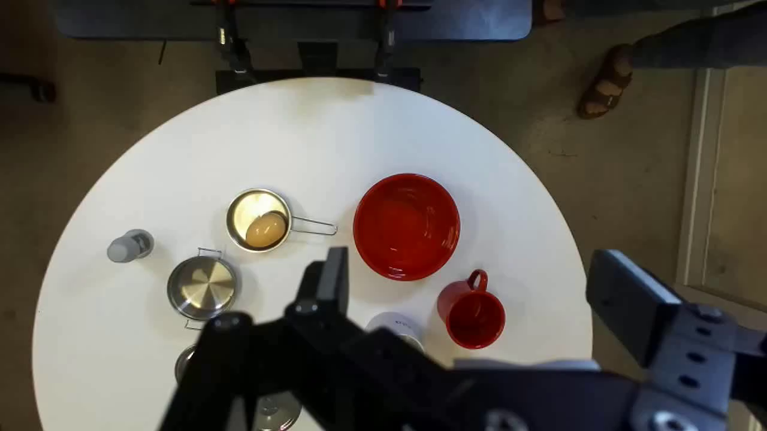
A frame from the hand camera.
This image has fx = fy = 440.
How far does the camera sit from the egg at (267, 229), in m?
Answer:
approximately 0.68m
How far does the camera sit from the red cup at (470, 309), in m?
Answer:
approximately 0.67m
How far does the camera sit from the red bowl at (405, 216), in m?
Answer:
approximately 0.68m
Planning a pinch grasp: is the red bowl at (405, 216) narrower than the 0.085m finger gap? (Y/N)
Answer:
N
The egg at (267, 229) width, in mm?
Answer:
approximately 48mm
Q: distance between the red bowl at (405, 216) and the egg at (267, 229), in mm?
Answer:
approximately 216mm
